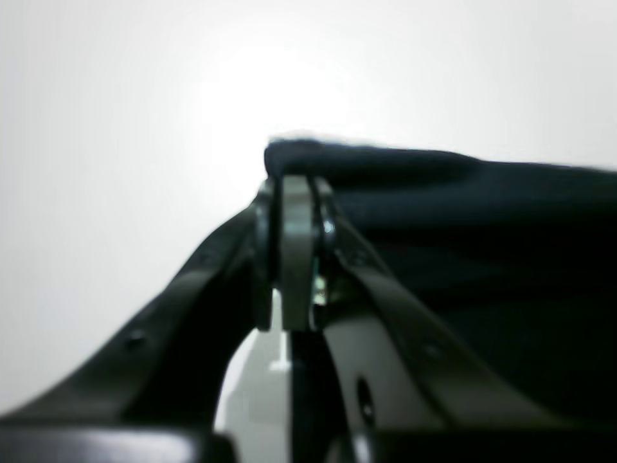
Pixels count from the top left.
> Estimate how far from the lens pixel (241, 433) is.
The depth is 21.2 centimetres.
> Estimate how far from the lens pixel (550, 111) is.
The depth is 23.7 centimetres.
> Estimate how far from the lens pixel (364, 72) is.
The depth is 27.5 centimetres.
